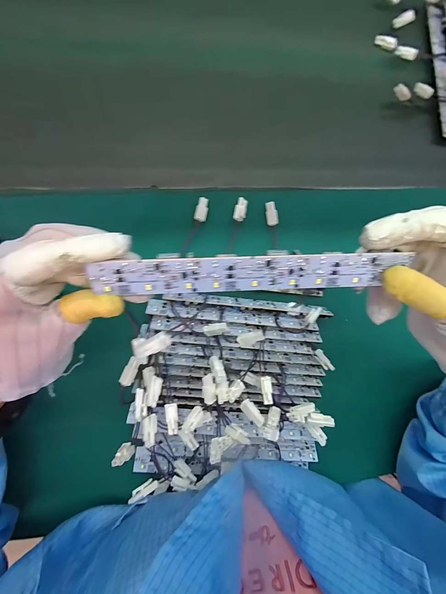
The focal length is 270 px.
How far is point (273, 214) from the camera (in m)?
0.319
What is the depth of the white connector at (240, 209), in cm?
31.5
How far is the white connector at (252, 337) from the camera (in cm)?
25.9
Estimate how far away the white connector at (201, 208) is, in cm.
30.8
